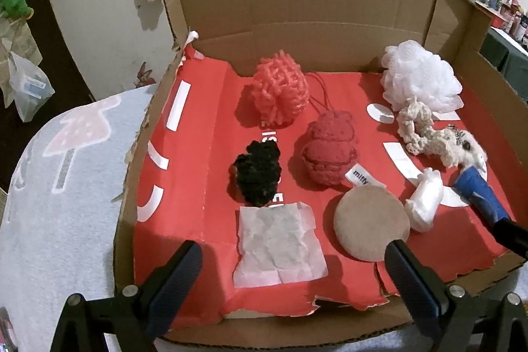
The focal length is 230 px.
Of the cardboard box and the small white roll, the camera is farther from the cardboard box.
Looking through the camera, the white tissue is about 14.2 centimeters away.
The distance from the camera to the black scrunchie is 15.0 centimeters.
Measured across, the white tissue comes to 5.3 centimeters.
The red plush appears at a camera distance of 16.0 centimeters.
